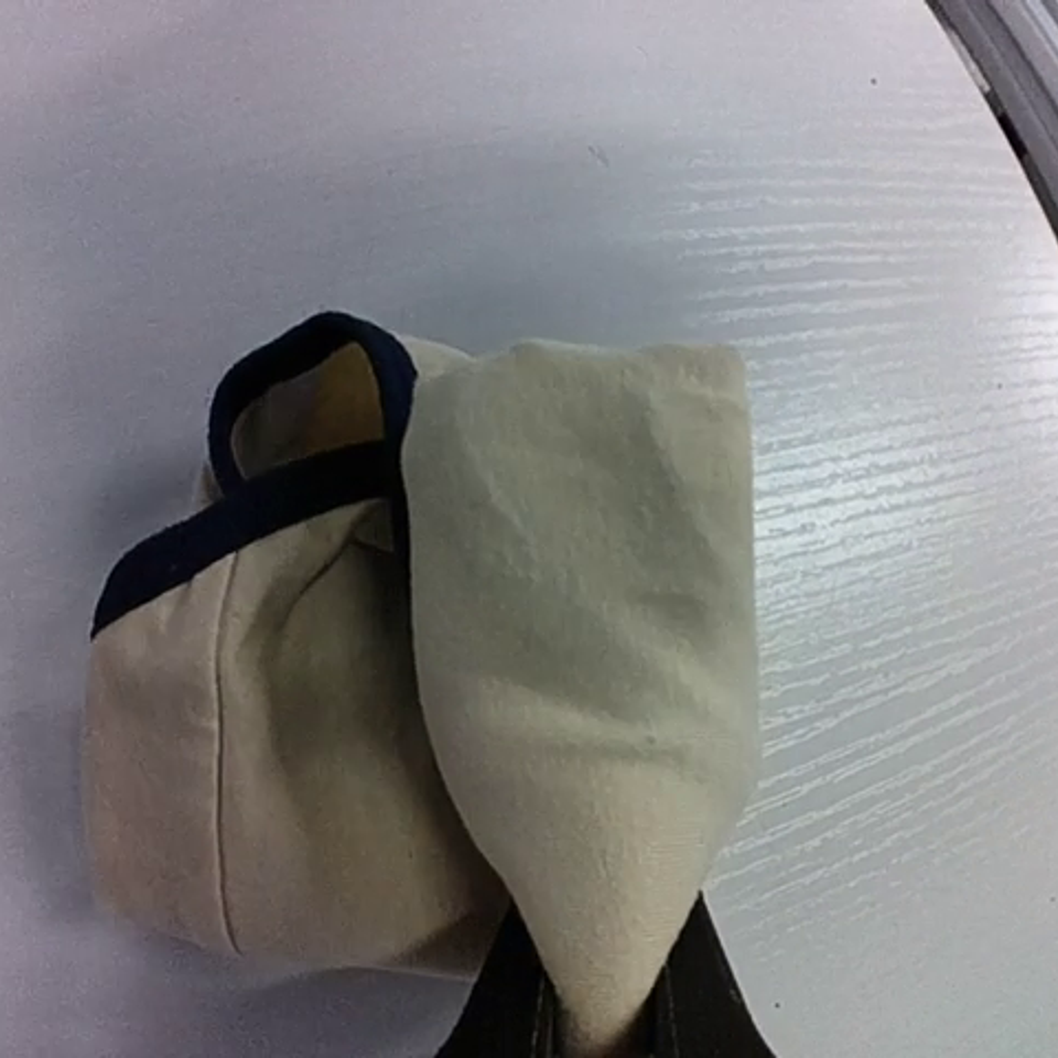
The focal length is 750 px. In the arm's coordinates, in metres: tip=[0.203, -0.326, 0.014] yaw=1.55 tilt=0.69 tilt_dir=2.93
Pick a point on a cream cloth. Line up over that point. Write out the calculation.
Cream cloth: at (576, 479)
Spot straight below the gripper: (601, 903)
Offset right in the image ≈ -0.007 m
Offset up in the image ≈ 0.051 m
Image right, in the arm's axes = (cos(yaw), sin(yaw)) = (cos(1.55), sin(1.55)) = (0.021, 1.000)
Image up, in the arm's axes = (-sin(yaw), cos(yaw)) = (-1.000, 0.021)
Move = offset right × image right + offset up × image up = -0.007 × (0.021, 1.000) + 0.051 × (-1.000, 0.021) = (-0.051, -0.006) m
Goal = tip + move = (0.203, -0.326) + (-0.051, -0.006) = (0.152, -0.332) m
Length of the move = √((-0.051)² + (-0.006)²) = 0.051 m
Lined up before moving (within 0.02 m)? 0.051 ≥ 0.02, so no
